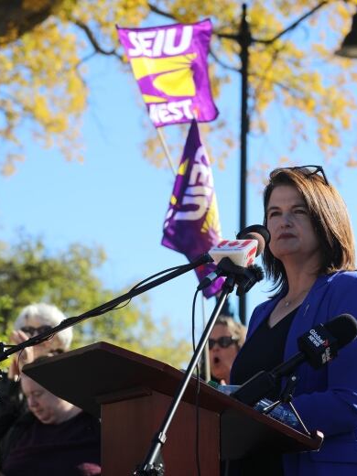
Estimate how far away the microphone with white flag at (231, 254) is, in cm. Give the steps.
Edges: (201, 287), (266, 227)
Real span ~ 29.1 cm
Apparent span = sqrt((266 - 201)**2 + (287 - 227)**2) = 88 px
Focal length ~ 1080 px
Depth = focal length * real span / apparent span = 1080 * 29.1 / 88 = 357.1 cm
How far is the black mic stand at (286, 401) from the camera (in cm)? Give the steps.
Edges: (261, 409), (311, 433)
Real span ~ 18.1 cm
Apparent span = sqrt((311 - 261)**2 + (433 - 409)**2) = 55 px
Depth = focal length * real span / apparent span = 1080 * 18.1 / 55 = 355.4 cm
